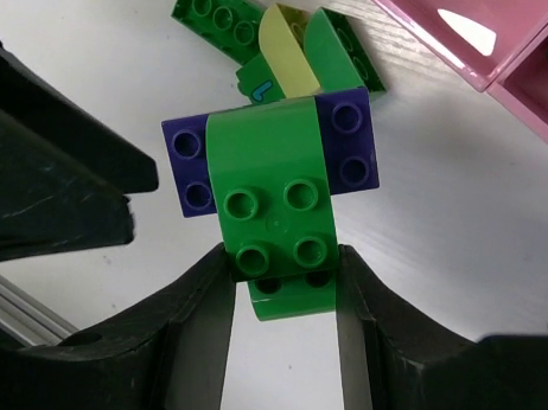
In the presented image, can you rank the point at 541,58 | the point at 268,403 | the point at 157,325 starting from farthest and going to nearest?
the point at 268,403 → the point at 541,58 → the point at 157,325

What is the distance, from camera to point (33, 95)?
0.602 feet

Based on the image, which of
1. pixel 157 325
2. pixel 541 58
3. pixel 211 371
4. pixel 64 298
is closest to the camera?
pixel 157 325

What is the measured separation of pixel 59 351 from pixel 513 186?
0.700ft

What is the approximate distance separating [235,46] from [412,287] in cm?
16.8

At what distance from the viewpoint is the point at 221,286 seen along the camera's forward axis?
0.121 metres

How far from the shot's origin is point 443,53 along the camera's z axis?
0.153 metres

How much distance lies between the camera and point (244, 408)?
0.342 m

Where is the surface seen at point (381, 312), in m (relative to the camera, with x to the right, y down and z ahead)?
(0.021, 0.021, 0.089)

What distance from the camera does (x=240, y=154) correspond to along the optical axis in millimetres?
126

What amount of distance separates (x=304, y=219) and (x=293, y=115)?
1.14 inches

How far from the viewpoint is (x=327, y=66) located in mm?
217

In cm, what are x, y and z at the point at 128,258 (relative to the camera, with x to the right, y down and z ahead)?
(-11.0, 4.1, 36.0)

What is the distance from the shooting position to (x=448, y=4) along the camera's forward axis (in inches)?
8.27

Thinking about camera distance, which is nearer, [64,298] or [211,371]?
[211,371]

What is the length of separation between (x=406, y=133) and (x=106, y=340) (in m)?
0.197

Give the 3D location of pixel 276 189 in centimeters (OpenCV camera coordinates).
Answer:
(0.1, -0.4, 12.6)

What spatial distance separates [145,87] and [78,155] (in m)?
0.135

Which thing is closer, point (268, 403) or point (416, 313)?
point (416, 313)

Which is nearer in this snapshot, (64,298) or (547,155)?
(547,155)

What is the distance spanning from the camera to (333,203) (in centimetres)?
26.7

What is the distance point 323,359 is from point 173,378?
0.769 feet

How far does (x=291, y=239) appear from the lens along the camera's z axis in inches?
5.09
